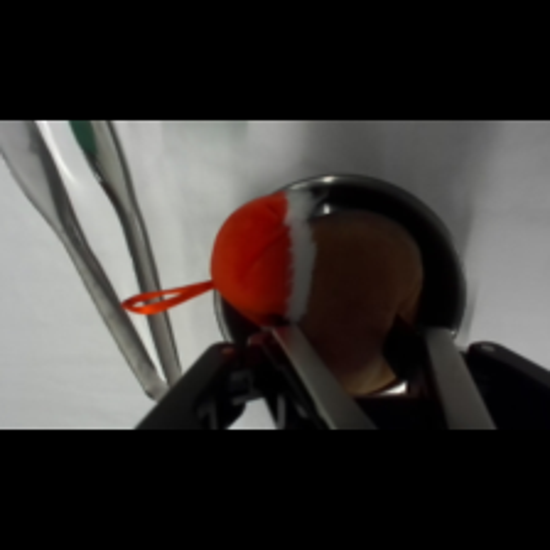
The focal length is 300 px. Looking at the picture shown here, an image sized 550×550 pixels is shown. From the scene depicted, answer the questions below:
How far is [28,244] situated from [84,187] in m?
0.07

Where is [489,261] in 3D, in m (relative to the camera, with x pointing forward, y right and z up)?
(0.188, 0.136, 0.011)

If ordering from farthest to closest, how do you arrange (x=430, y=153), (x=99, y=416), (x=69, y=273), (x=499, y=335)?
(x=99, y=416), (x=69, y=273), (x=499, y=335), (x=430, y=153)

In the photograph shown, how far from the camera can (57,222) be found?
0.20 metres

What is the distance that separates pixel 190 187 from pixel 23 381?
0.764 feet

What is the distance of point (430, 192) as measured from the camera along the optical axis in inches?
7.11

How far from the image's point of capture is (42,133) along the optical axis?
7.74 inches

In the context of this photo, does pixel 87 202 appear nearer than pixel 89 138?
No

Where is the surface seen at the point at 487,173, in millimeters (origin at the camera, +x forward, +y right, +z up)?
(174, 124, 62)

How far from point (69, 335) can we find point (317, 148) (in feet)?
0.78

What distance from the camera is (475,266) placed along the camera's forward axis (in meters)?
0.19

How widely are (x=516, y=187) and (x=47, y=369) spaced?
370 millimetres

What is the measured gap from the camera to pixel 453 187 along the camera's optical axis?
0.586 ft

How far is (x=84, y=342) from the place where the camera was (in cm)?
24.1

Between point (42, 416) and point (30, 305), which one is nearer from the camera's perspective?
point (30, 305)

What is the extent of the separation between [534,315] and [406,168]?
12.9cm

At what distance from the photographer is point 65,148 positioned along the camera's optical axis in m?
0.20

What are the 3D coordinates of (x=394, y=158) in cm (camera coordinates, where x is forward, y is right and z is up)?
(17.8, 7.1, 7.2)

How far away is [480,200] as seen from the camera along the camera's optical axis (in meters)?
0.18

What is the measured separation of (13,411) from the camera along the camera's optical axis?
27.2 centimetres

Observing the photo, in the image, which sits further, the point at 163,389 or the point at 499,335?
the point at 163,389

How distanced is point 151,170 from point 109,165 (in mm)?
25

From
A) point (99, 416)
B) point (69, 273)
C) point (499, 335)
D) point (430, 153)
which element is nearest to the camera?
point (430, 153)
